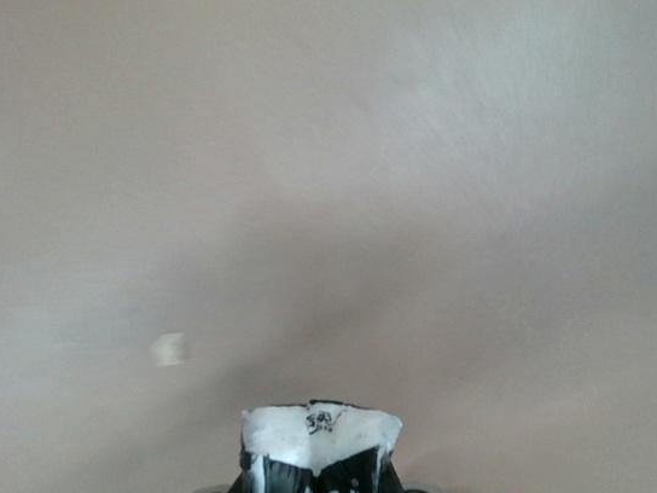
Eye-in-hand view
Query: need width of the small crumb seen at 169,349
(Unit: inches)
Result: around 0.8 in
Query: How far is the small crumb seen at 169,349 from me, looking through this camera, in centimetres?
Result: around 26.1 cm
